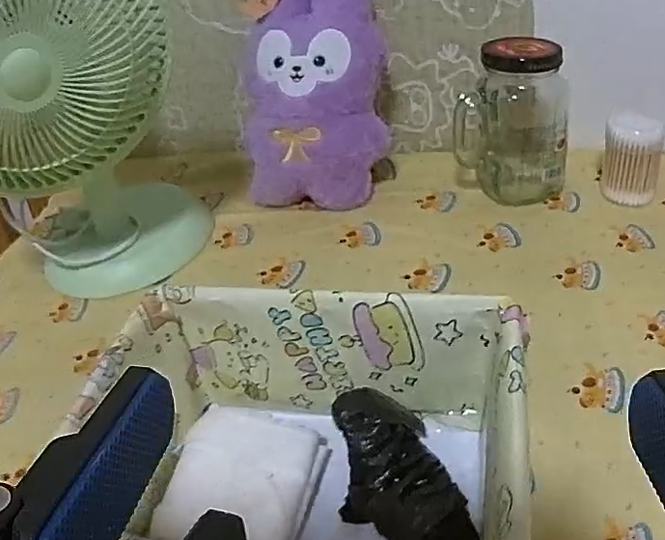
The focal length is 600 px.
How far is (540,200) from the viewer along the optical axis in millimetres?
518

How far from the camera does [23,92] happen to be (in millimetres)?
337

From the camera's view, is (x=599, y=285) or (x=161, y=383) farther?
(x=599, y=285)

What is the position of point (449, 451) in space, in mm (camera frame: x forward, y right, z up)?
(310, 61, -100)

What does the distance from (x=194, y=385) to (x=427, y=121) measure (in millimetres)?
394

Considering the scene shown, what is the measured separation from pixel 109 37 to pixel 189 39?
24.9 centimetres

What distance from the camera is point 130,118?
1.347 ft

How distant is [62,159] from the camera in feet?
1.281

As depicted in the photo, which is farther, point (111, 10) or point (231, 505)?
point (111, 10)

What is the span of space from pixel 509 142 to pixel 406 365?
26.9 cm

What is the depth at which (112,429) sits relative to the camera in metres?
0.095

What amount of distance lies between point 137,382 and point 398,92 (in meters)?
0.539

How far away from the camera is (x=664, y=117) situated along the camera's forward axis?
559 millimetres

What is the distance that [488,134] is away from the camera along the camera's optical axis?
1.621ft

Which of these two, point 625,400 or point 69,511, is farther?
point 625,400

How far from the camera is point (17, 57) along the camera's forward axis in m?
0.323

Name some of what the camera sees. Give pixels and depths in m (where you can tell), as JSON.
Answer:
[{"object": "purple plush toy", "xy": [314, 109], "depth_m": 0.510}, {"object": "cotton-swab tub", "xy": [632, 162], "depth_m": 0.475}, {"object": "folded white cloth", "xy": [241, 481], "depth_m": 0.290}, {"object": "green desk fan", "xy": [29, 61], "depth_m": 0.328}, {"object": "glass jar", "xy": [516, 124]}, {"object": "cartoon-print fabric basket", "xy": [507, 476], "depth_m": 0.203}]

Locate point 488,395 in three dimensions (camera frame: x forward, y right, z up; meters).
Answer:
(0.288, 0.077, -0.064)
